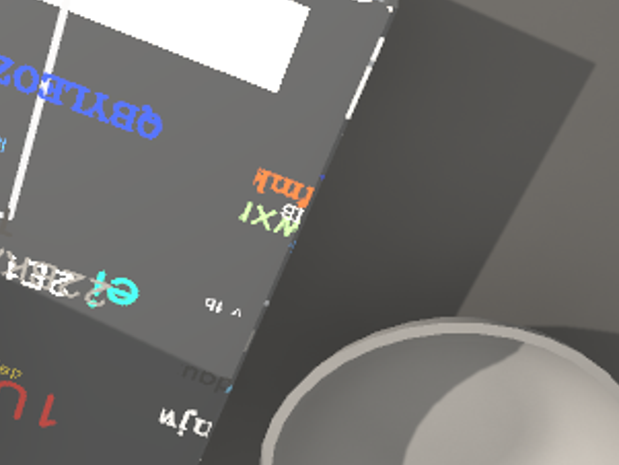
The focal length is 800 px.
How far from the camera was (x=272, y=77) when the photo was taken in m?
0.16

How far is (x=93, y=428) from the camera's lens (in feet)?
0.68

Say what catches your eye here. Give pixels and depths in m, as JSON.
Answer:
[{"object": "book", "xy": [9, 149], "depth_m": 0.171}, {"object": "bowl", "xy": [455, 461], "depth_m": 0.234}]

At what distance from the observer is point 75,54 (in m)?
0.16

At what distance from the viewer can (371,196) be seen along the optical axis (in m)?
0.20

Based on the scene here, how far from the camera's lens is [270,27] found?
0.494 feet
